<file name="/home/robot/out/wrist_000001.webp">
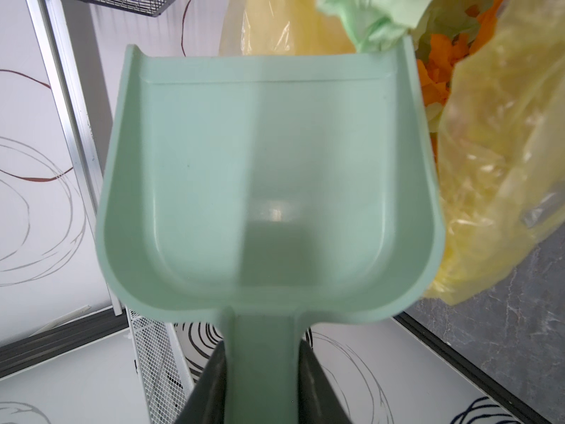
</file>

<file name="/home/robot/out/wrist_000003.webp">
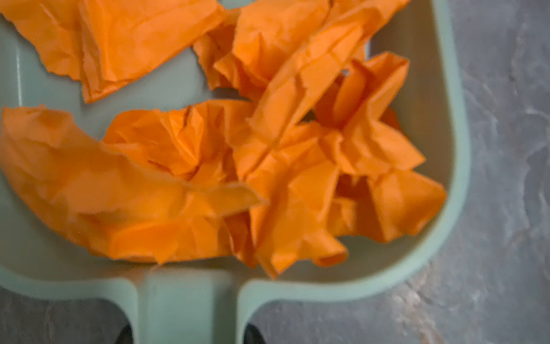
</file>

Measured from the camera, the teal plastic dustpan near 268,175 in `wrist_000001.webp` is 12.8 cm away.
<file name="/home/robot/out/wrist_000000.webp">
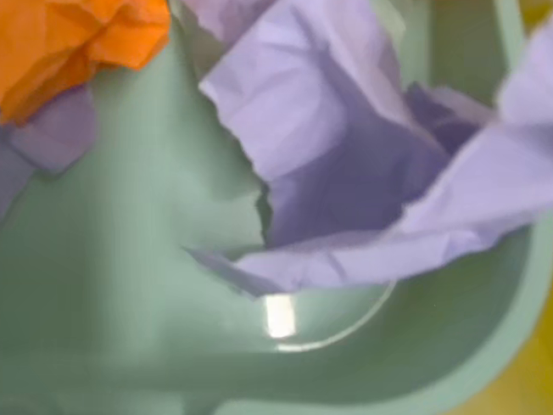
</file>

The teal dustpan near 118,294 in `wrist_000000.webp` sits 11.7 cm from the camera.
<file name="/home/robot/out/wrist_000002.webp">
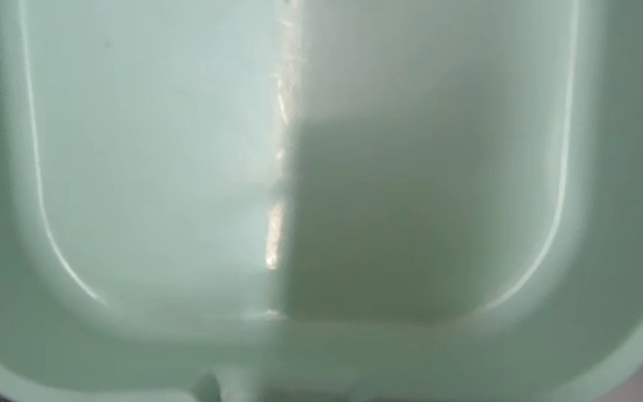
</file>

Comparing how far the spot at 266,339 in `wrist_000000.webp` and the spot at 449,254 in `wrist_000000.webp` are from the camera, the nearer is the spot at 449,254 in `wrist_000000.webp`.
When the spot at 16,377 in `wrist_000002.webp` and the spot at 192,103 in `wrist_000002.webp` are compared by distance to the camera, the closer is the spot at 16,377 in `wrist_000002.webp`.
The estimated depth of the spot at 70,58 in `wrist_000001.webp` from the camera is 24.2 cm.
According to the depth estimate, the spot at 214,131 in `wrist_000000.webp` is 12.3 cm from the camera.
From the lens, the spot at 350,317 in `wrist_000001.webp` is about 8.5 cm away.
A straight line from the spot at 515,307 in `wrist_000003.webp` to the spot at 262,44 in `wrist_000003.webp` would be 10.8 cm long.
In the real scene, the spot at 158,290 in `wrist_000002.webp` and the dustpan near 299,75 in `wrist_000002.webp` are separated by 5.8 cm, point to point.
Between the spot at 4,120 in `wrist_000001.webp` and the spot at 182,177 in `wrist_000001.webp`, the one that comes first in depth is the spot at 182,177 in `wrist_000001.webp`.
